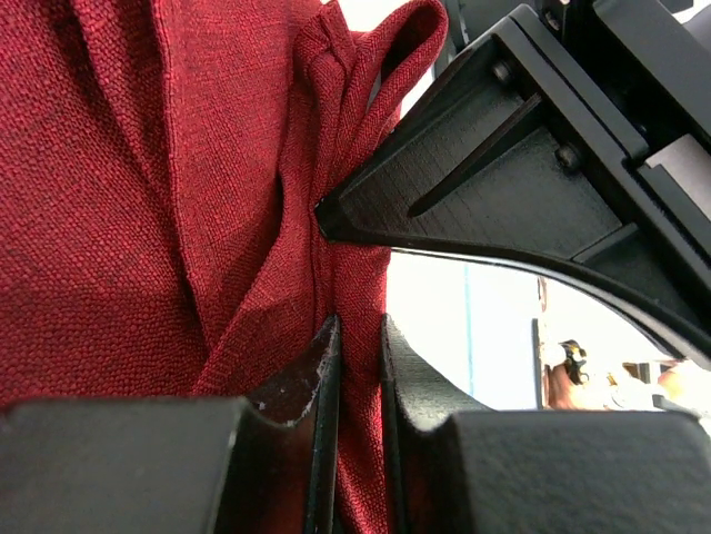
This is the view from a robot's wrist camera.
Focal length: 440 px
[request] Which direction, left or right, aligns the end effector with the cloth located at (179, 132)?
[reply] left
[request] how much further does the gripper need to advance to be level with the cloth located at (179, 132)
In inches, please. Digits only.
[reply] 0.9
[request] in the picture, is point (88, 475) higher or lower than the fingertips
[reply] lower
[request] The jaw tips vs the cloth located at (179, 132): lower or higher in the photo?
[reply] lower
